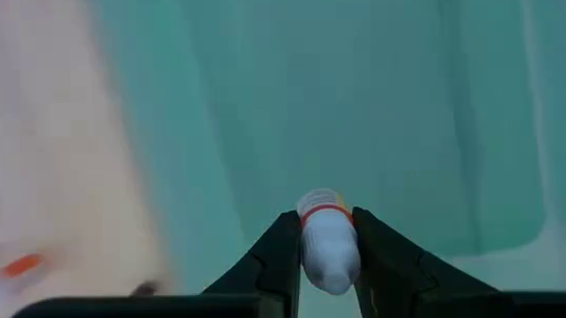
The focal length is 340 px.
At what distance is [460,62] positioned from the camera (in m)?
0.163

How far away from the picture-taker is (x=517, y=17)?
15.6 centimetres

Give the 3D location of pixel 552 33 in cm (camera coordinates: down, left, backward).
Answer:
(-5.8, -12.6, -15.4)

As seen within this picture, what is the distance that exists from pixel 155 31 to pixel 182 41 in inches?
0.62

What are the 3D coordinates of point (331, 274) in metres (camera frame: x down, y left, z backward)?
(0.027, -0.011, -0.078)

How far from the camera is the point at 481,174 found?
0.172 metres

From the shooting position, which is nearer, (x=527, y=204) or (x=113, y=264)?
(x=527, y=204)

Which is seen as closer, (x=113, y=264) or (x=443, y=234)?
(x=443, y=234)

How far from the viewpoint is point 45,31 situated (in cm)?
19.0

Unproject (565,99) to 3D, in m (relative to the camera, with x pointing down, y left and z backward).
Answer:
(-0.029, -0.137, -0.160)

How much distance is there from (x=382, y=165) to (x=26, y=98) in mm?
208

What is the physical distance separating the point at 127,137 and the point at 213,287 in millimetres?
158

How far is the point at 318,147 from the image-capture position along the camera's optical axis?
181 mm

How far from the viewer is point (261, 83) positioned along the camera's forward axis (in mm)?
179

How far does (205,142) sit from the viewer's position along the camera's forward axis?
0.190 metres

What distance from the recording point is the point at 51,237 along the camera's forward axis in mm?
216

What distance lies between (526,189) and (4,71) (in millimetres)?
297

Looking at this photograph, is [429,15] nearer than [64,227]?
Yes

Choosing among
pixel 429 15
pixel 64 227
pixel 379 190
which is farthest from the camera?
pixel 64 227

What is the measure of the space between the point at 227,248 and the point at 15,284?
133 millimetres

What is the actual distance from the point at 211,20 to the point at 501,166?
168 millimetres

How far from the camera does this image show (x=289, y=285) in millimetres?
62

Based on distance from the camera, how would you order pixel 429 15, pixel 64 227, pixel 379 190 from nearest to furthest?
pixel 429 15
pixel 379 190
pixel 64 227
